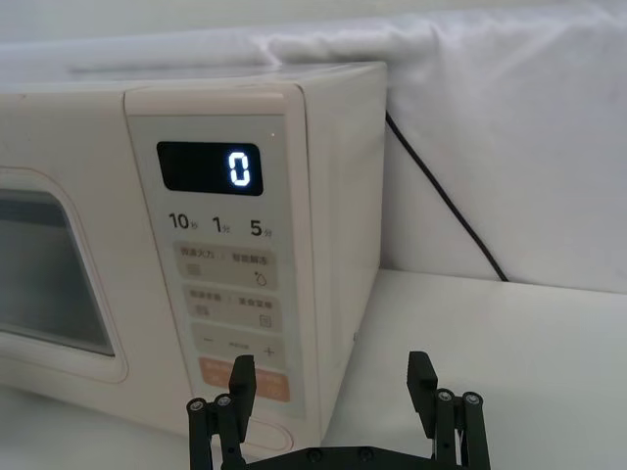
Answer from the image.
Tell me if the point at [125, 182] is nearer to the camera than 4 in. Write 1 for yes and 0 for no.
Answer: 0
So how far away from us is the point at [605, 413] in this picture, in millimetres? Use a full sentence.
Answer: The point at [605, 413] is at a depth of 298 mm.
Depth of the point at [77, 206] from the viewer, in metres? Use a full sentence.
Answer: The camera is separated from the point at [77, 206] by 0.209 m.
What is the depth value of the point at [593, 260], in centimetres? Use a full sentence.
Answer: The point at [593, 260] appears at a camera distance of 42.3 cm.
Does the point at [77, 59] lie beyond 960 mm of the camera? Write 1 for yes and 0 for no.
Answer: 0
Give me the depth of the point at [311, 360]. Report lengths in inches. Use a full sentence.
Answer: From where the picture was taken, the point at [311, 360] is about 8.4 in away.
